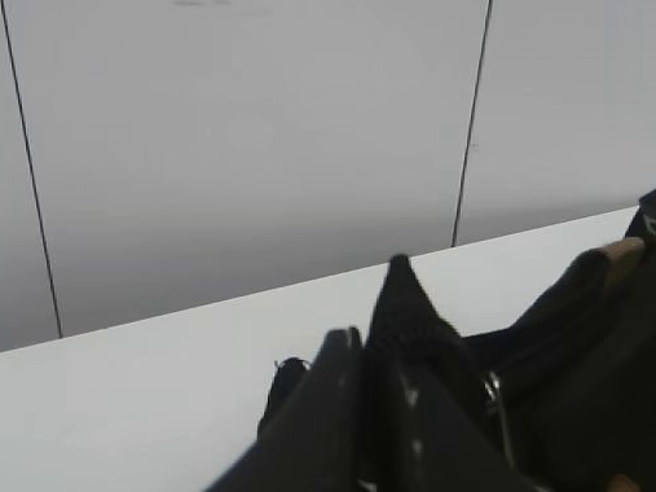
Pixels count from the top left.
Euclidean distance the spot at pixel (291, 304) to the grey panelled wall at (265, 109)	17.7 centimeters
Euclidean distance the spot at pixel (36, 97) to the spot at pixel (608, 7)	55.1 centimeters
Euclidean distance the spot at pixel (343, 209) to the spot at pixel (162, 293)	19.6 centimeters
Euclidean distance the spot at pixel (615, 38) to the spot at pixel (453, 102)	19.7 centimeters
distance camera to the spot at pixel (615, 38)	66.1 centimeters
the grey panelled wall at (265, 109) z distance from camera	57.1 centimeters
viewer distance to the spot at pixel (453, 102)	63.7 centimeters
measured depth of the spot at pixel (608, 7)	63.8 centimeters
